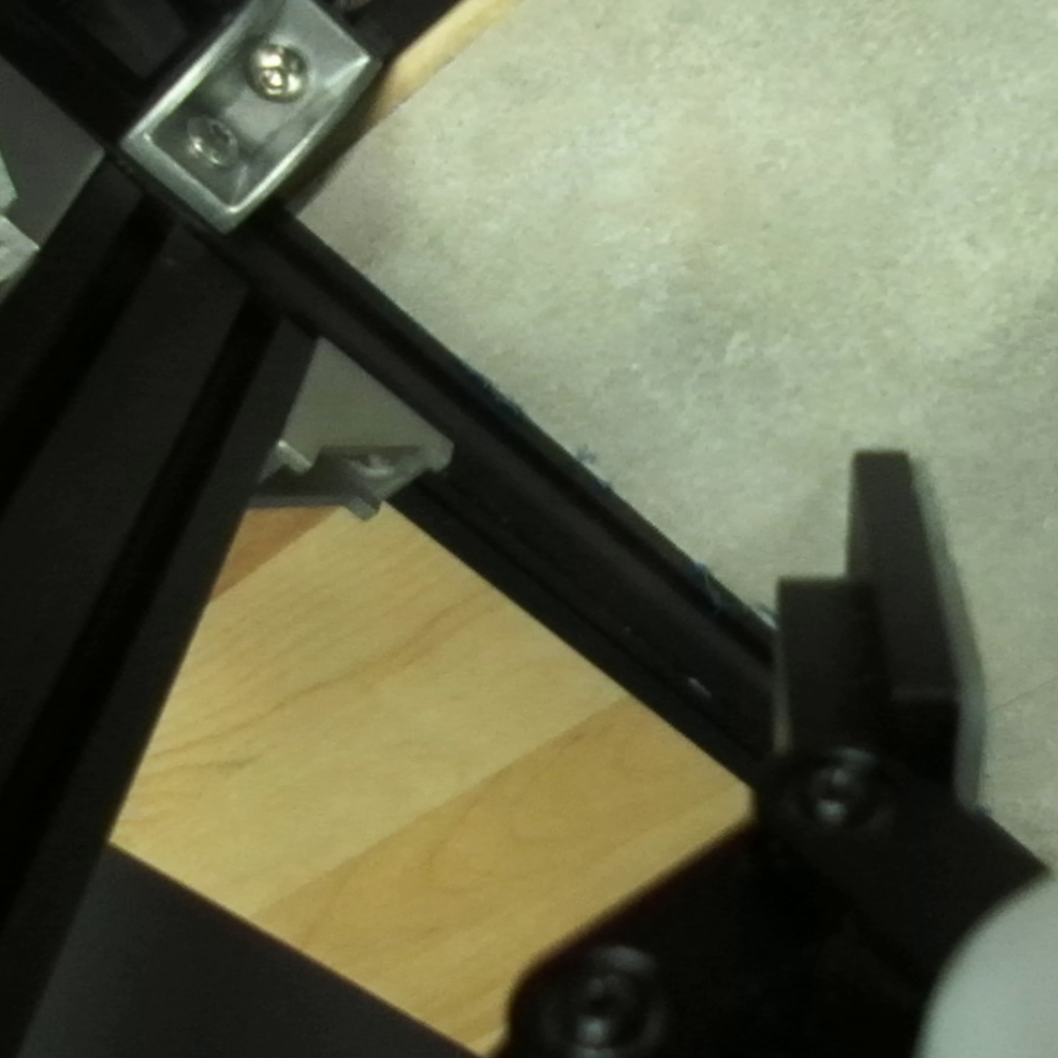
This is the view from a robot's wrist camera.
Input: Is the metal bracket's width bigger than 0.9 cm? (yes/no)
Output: yes
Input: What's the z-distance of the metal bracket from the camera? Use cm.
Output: 23.0 cm
